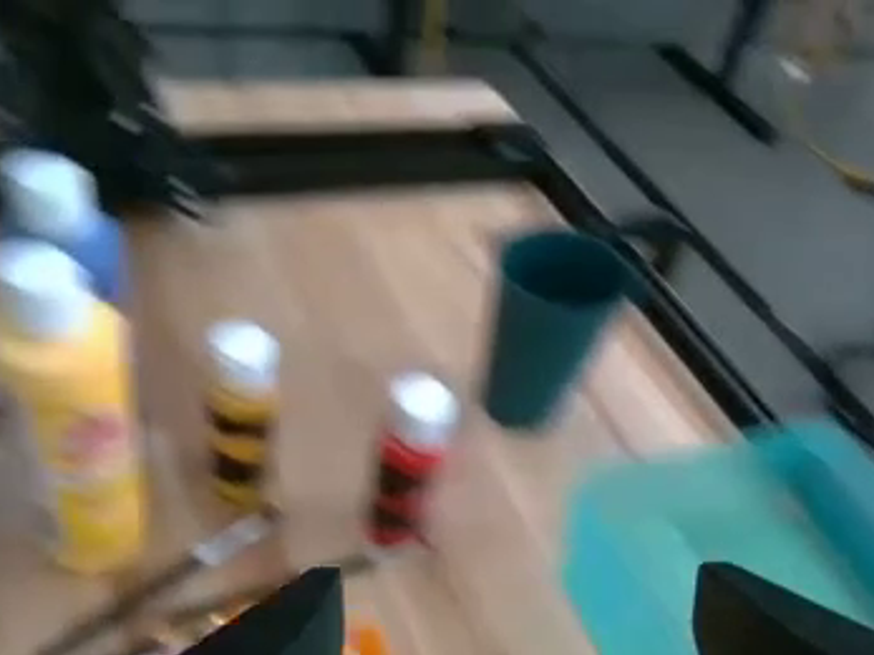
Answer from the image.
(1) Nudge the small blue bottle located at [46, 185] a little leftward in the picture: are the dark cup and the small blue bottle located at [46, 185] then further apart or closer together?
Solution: further apart
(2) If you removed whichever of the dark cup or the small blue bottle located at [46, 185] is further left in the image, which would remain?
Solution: the dark cup
